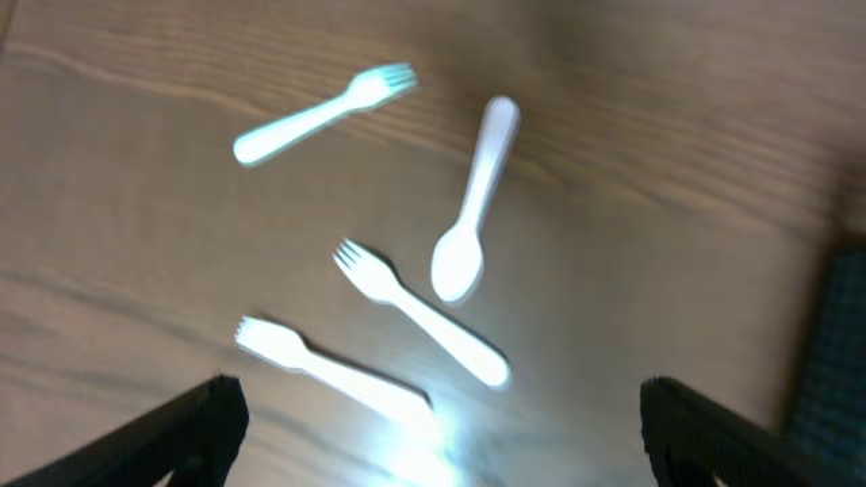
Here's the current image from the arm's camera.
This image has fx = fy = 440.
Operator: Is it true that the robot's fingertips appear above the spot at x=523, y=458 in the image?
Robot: Yes.
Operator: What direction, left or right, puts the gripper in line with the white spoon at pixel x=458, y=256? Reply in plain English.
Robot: From the hand's current position, the white spoon at pixel x=458, y=256 is to the right.
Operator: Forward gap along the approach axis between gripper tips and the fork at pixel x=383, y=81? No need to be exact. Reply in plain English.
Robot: The forward distance from the fingertips along the approach axis to the fork at pixel x=383, y=81 is 31 centimetres.
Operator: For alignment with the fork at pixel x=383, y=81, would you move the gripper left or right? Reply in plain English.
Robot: The fork at pixel x=383, y=81 is positioned to the gripper's left.
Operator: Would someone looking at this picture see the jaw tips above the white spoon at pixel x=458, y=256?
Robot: No.
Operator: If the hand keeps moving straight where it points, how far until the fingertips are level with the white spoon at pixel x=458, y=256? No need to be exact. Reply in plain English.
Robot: Only counting the approach direction, the white spoon at pixel x=458, y=256 is forward of the fingertip plane by 23 centimetres.
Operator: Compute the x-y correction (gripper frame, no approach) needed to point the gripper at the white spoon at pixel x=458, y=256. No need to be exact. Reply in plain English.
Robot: In the gripper's own frame, pointing the fingers straight at the white spoon at pixel x=458, y=256 calls for a shift of 2 centimetres to the right and 9 centimetres down.
